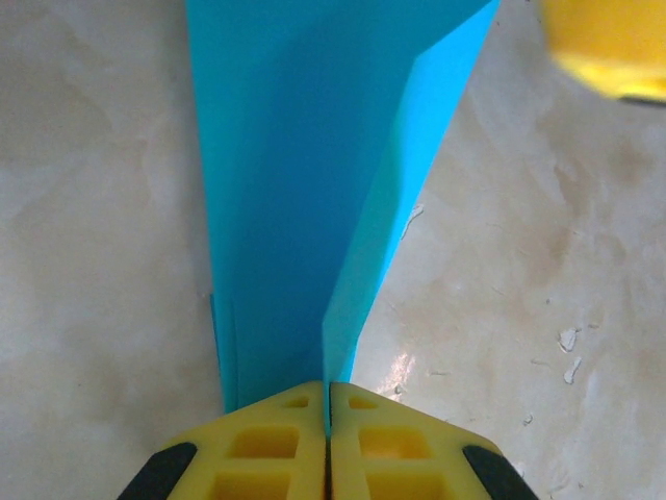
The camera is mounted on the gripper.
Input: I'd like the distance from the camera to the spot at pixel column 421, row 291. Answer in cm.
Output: 11.4 centimetres
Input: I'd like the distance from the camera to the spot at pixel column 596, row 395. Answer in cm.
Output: 13.5 centimetres
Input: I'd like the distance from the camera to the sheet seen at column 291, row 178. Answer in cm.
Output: 9.8 centimetres
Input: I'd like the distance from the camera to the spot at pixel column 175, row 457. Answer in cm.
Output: 6.0 centimetres
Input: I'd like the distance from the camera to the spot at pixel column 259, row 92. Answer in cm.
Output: 9.9 centimetres
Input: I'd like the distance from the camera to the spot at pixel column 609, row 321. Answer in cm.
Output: 14.4 centimetres
